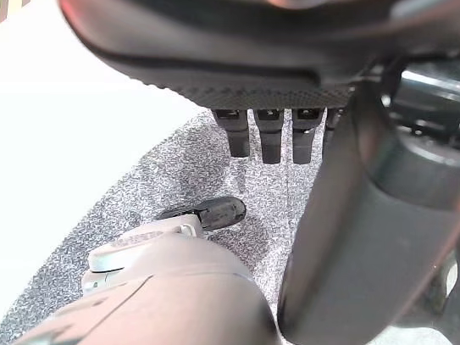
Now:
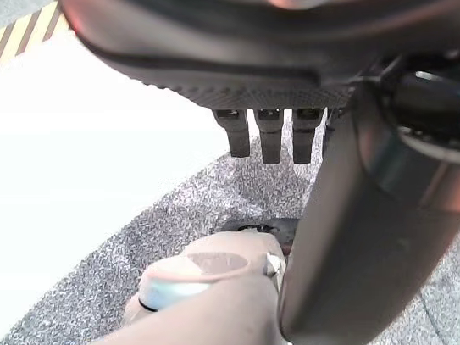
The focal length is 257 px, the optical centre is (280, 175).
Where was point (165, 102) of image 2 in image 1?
[73, 117]
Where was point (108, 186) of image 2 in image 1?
[38, 206]
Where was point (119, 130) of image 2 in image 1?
[33, 152]
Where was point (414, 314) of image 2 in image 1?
hidden
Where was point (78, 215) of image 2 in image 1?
[16, 238]
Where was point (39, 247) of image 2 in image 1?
out of view
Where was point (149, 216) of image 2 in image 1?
[86, 225]
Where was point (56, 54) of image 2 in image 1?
out of view
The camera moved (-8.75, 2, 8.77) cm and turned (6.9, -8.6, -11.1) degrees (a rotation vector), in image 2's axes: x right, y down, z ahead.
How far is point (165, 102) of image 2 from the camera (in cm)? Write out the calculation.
Match in image 1: (73, 117)
Lens distortion: small
Corrected for the turn = (73, 117) rotated by (-6.9, 8.6, 11.1) degrees = (144, 122)
Shift in x = 144 - 165 = -21 px
Pixels from centre = 144 - 280 = -136 px
Depth = (focal length * move right - pixels from centre * move ahead) / shift = (257 * (-8.75) - (-136) * 8.77) / (-21) = (-2248.75 - (-1192.72)) / (-21) = -1056.03 / (-21) = 50.3 cm
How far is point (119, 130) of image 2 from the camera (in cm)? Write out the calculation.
Match in image 1: (33, 152)
Lens distortion: small
Corrected for the turn = (33, 152) rotated by (-6.9, 8.6, 11.1) degrees = (105, 146)
Shift in y = 146 - 130 = 16 px
Pixels from centre = 146 - 175 = -29 px
Depth = (focal length * move down - pixels from centre * move ahead) / shift = (257 * 2 - (-29) * 8.77) / 16 = (514 - (-254.33)) / 16 = 768.33 / 16 = 48.0 cm
